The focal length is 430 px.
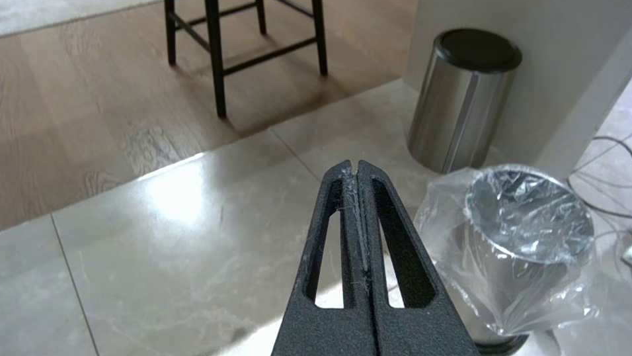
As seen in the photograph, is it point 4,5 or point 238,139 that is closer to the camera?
point 238,139

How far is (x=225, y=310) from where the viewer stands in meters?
0.90

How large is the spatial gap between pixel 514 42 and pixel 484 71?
0.21 meters

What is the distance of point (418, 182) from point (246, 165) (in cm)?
48.6

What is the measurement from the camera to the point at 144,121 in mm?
1365

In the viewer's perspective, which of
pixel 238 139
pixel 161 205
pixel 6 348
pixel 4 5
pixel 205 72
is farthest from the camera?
pixel 4 5

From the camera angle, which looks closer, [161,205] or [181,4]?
[161,205]

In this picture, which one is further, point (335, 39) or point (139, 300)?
point (335, 39)

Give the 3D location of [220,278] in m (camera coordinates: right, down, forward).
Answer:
(-0.215, 0.229, 0.956)

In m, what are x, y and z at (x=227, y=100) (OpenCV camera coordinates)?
(-0.297, -0.258, 1.458)

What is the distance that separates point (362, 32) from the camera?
1.83 metres

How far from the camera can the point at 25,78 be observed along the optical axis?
1.54 metres

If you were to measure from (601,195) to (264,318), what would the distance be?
962mm

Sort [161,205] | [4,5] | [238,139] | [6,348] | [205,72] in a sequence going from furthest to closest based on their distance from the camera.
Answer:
[4,5], [205,72], [238,139], [161,205], [6,348]

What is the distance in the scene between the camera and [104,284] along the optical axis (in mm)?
933

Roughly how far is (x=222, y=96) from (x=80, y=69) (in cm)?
63.0

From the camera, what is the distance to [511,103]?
119.4cm

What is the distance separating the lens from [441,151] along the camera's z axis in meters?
1.17

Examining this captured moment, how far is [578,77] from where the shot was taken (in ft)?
3.28

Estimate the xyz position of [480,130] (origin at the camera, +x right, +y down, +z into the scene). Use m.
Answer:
(0.424, -0.122, 1.105)

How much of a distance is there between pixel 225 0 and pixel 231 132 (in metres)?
1.03

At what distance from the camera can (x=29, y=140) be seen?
1.29 m

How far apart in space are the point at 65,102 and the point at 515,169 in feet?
4.58
